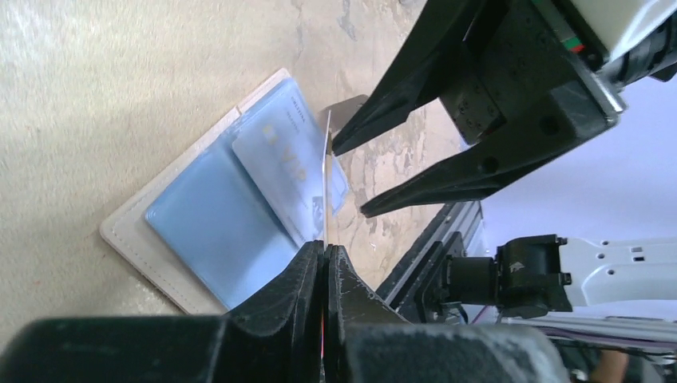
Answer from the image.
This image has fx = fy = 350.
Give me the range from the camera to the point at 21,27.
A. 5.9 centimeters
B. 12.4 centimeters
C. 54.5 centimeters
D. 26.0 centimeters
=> B
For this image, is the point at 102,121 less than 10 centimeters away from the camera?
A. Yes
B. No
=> B
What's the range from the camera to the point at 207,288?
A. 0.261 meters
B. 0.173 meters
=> B
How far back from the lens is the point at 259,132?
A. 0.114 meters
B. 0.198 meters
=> B
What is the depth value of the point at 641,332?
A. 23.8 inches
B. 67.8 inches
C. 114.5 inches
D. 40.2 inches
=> A
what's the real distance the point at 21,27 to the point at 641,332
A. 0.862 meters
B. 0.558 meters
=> A
